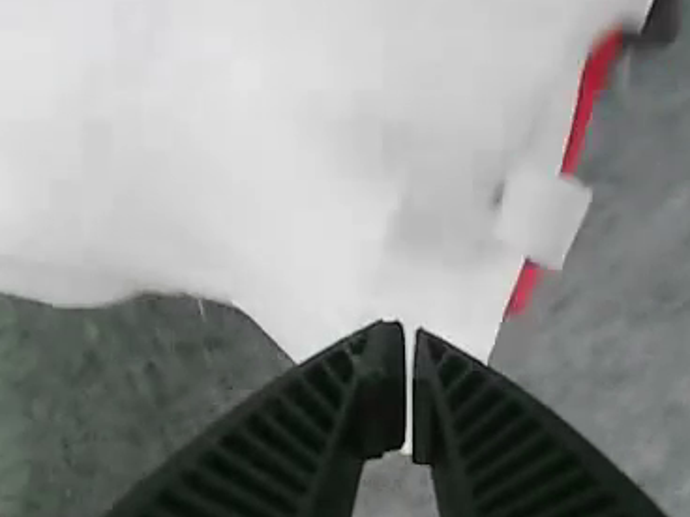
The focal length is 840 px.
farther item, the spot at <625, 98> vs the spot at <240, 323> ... the spot at <240, 323>
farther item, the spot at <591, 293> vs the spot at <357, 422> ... the spot at <591, 293>
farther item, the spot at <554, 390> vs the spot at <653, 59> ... the spot at <554, 390>
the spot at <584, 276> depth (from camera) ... 21.7 cm
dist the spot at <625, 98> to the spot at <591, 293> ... 5.3 cm
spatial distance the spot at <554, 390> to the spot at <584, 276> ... 3.6 cm
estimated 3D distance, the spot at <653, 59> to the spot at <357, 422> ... 12.4 cm
